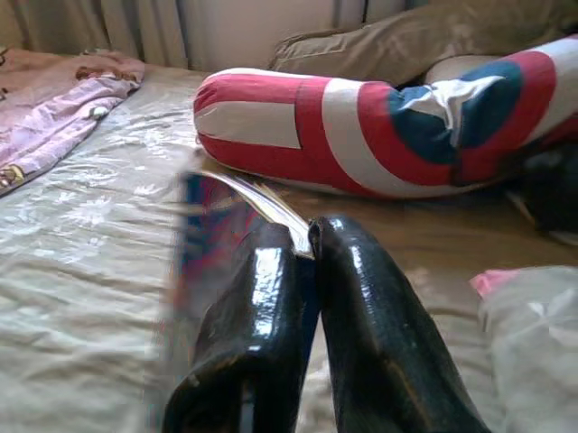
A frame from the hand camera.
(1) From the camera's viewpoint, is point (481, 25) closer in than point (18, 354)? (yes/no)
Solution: No.
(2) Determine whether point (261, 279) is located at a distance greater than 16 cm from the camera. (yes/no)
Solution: No.
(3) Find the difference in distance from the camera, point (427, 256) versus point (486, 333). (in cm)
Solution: It's 14.9 cm farther away.
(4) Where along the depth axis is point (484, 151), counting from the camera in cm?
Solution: I'd estimate 57.4 cm.
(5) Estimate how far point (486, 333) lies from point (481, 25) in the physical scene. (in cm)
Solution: It comes to 90.9 cm.
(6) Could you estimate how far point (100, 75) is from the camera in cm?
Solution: Roughly 103.9 cm.
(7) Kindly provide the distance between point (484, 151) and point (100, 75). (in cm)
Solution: 101.9 cm
